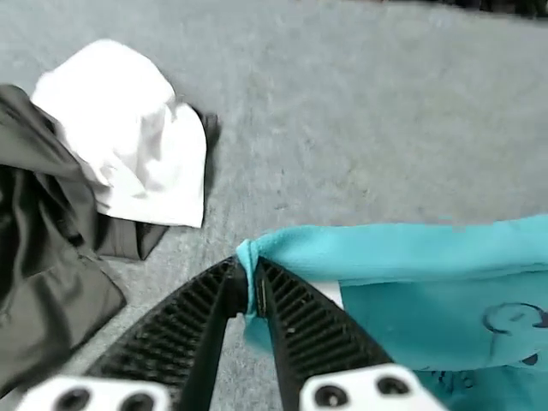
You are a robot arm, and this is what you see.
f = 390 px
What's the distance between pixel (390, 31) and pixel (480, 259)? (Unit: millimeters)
approx. 311 mm
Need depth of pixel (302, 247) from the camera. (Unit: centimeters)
approx. 15.2 cm
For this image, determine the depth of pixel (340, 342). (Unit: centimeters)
approx. 9.0 cm
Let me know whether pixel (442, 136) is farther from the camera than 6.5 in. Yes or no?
yes
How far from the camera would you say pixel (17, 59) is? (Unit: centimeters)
approx. 42.2 cm
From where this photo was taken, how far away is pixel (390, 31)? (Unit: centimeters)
approx. 39.5 cm
